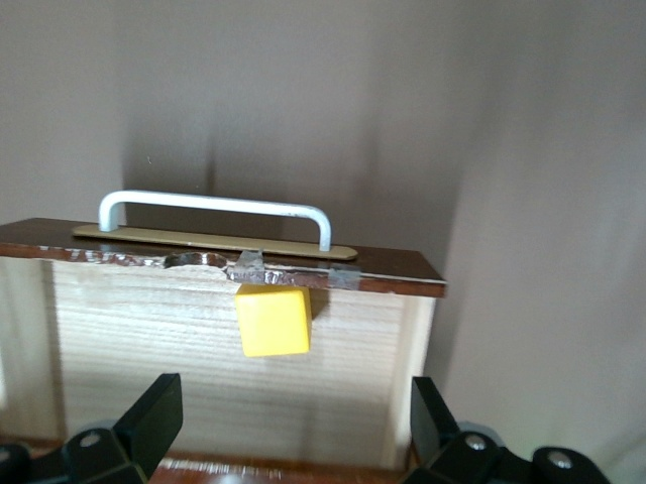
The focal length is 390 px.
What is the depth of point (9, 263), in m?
0.289
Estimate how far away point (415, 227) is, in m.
0.422
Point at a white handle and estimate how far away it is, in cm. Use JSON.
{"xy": [113, 199], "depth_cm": 27.3}
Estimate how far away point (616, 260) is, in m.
0.428
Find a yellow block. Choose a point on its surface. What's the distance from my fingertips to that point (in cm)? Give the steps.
Where the fingertips would meet: pixel (299, 385), depth ≈ 16.4 cm
Yellow block: pixel (275, 315), depth ≈ 26.9 cm
Forward = object depth − fingertip depth = 26.9 − 16.4 = 10.5 cm
Right of the fingertips ≈ -2.4 cm
Down from the fingertips ≈ -1.0 cm
Distance = √(forward² + right² + down²) = √(10.5² + (-2.4)² + (-1.0)²) = 10.8 cm
